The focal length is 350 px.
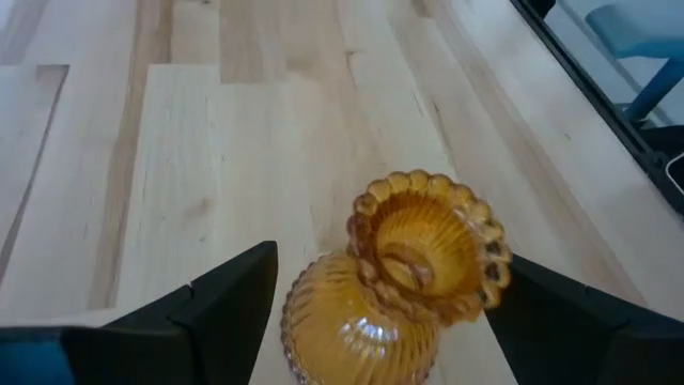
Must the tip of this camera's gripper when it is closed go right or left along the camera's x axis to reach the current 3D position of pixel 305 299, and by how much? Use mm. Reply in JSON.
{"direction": "left", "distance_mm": 25}

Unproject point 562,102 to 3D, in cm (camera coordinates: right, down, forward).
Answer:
(16.7, -7.2, 26.4)

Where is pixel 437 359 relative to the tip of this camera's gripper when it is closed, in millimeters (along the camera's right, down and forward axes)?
(30, 53, 42)

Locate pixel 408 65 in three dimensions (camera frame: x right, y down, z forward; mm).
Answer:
(48, -98, 260)

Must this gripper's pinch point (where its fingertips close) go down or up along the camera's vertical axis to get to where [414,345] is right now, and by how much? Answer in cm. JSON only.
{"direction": "down", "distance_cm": 3.0}

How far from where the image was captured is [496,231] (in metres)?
0.084

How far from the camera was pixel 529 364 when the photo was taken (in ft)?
0.262

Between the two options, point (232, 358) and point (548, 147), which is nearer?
point (232, 358)

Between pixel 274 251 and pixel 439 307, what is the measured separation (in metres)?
0.050

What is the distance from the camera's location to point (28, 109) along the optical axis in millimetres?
188

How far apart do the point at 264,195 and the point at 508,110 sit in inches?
7.25

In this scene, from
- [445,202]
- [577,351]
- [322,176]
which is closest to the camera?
[577,351]

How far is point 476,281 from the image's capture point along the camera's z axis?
8.0 centimetres

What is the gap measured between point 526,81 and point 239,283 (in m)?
0.279

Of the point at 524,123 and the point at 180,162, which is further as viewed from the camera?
the point at 524,123

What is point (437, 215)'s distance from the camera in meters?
0.088

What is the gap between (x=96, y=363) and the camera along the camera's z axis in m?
0.039

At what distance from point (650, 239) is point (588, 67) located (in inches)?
6.41

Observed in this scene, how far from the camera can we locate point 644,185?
228mm

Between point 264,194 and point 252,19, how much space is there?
0.517 feet

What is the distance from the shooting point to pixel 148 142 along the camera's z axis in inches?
7.43

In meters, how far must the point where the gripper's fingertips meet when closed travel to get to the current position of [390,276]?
0.029

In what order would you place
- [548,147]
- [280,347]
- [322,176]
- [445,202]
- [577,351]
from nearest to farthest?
[577,351] → [445,202] → [280,347] → [322,176] → [548,147]

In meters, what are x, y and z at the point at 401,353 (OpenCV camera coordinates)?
(0.018, 0.052, 0.113)

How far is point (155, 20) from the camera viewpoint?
0.245 m

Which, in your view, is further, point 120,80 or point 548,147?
point 548,147
